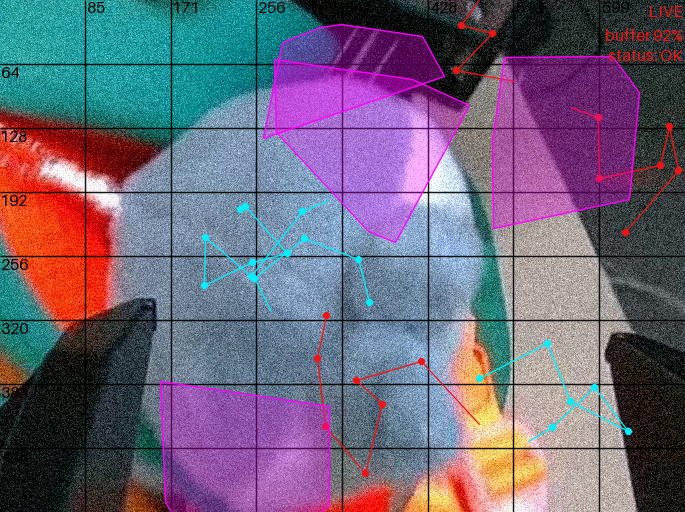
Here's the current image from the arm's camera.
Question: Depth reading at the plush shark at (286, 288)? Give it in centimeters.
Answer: 12.1 cm.

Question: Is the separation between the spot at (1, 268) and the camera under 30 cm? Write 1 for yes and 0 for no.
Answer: 1

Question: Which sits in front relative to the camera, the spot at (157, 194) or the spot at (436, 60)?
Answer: The spot at (157, 194).

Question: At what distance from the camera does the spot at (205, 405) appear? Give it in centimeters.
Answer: 13.3 cm.

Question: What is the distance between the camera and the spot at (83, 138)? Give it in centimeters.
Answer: 15.4 cm.

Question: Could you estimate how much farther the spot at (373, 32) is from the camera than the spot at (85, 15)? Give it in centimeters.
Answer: 3.7 cm.

